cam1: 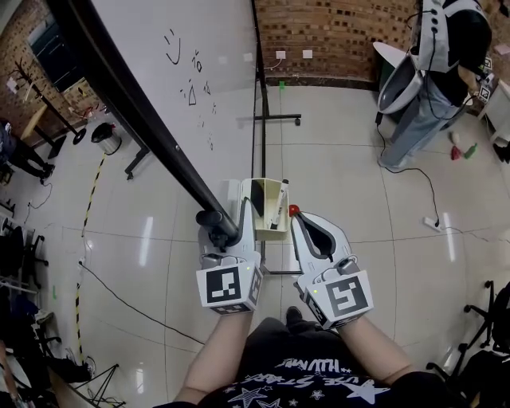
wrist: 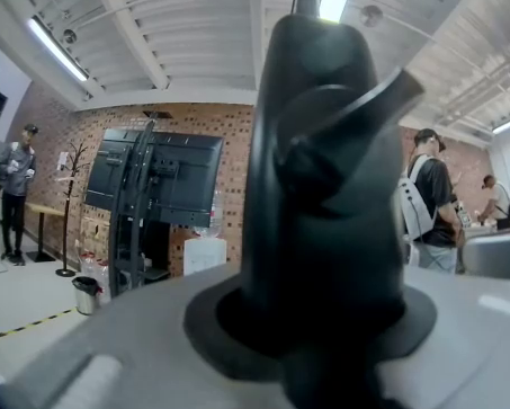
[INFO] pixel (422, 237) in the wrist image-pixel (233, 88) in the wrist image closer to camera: Pixel (422, 237) in the wrist image
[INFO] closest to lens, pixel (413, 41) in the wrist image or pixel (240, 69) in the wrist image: Pixel (413, 41) in the wrist image
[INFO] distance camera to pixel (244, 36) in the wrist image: 1.167 metres
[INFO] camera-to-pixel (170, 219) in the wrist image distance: 1.043 metres
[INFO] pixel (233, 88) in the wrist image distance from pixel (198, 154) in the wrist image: 1.199 metres
